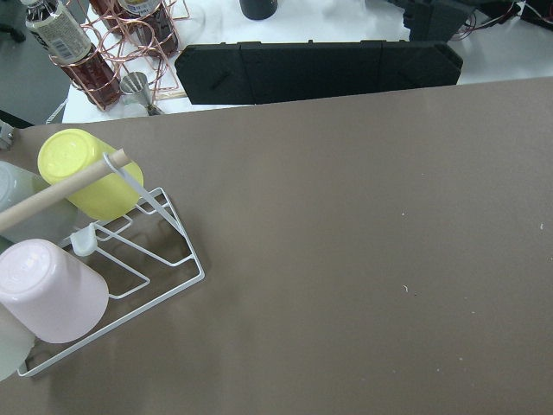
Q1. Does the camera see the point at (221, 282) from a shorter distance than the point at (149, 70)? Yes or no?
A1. yes

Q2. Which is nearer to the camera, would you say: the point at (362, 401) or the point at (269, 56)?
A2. It's the point at (362, 401).

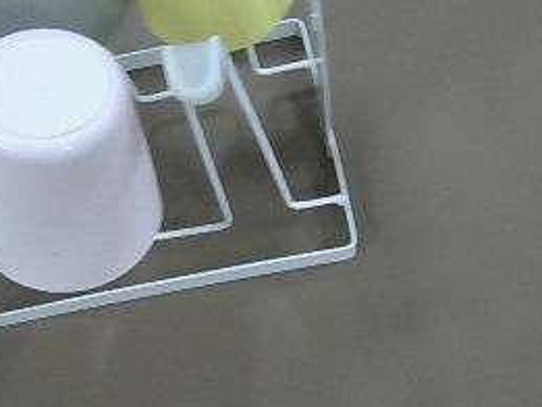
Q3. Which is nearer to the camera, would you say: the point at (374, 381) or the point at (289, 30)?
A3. It's the point at (374, 381).

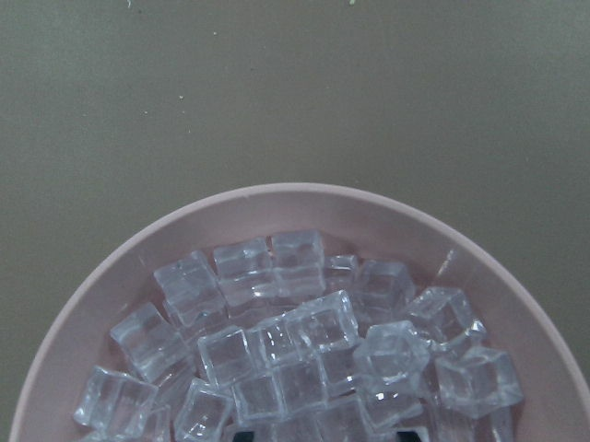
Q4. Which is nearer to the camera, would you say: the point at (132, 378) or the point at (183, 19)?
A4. It's the point at (132, 378).

